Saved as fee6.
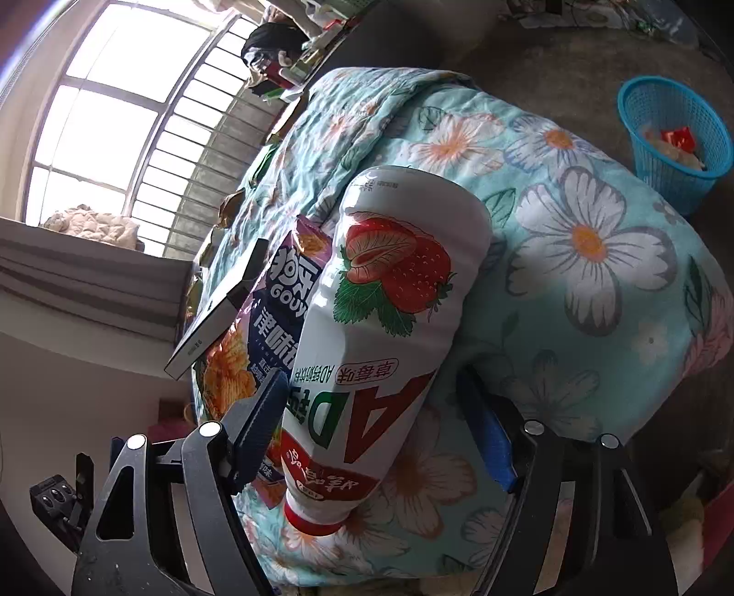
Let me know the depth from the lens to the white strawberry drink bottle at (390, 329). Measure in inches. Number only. 3.7
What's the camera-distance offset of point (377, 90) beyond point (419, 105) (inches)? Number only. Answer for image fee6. 1.4
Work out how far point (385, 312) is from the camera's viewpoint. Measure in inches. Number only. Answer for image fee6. 3.7
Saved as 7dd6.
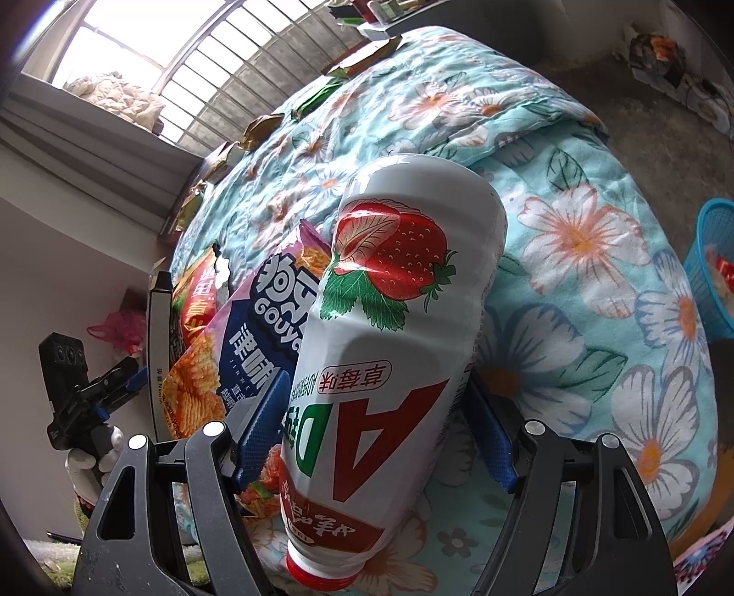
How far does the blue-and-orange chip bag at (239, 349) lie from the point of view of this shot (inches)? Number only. 6.5
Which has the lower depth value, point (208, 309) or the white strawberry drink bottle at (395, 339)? white strawberry drink bottle at (395, 339)
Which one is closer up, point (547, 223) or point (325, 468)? point (325, 468)
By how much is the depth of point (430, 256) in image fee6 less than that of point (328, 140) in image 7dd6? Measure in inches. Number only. 5.6
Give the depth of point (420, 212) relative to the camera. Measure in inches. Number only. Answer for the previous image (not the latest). 3.5
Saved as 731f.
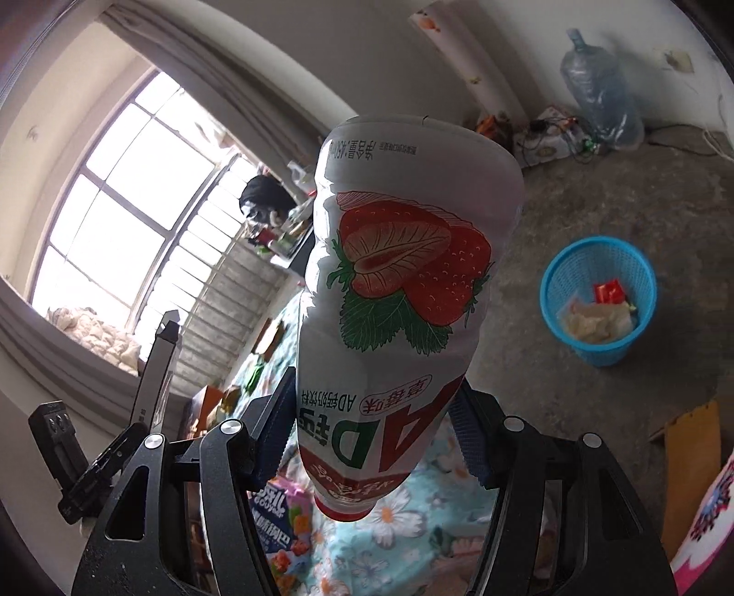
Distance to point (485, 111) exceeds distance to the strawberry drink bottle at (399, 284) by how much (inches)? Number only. 36.4
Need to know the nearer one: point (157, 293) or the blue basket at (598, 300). blue basket at (598, 300)
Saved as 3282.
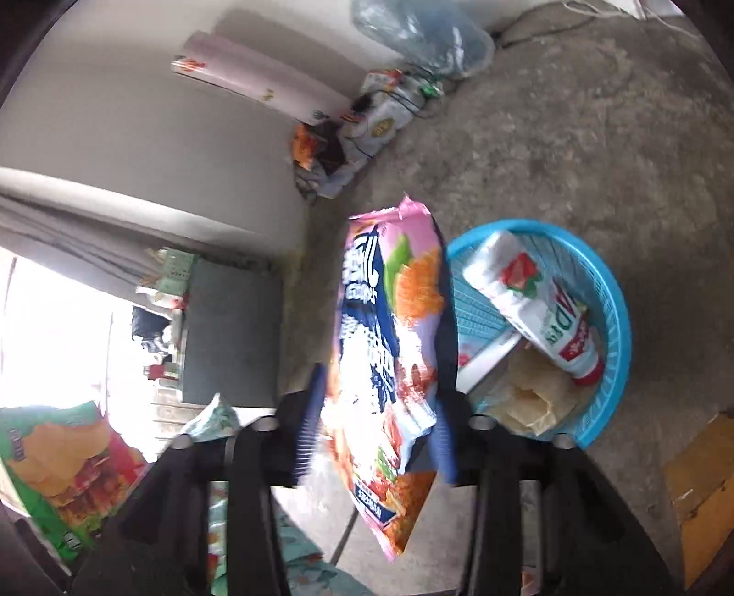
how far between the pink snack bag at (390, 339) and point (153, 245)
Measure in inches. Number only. 56.7
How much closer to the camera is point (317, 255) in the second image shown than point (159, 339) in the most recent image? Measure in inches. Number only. 39.0
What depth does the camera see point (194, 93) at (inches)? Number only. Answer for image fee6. 52.3
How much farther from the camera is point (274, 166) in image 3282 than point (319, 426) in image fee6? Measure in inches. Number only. 38.9
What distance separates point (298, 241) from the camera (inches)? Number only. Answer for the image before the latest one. 46.8
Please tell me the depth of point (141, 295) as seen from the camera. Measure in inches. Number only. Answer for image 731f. 71.8
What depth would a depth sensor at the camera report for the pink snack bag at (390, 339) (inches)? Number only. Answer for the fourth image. 4.3
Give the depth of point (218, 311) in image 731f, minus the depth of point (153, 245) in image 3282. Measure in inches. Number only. 46.9
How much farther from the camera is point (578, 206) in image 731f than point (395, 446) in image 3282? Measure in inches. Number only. 24.8
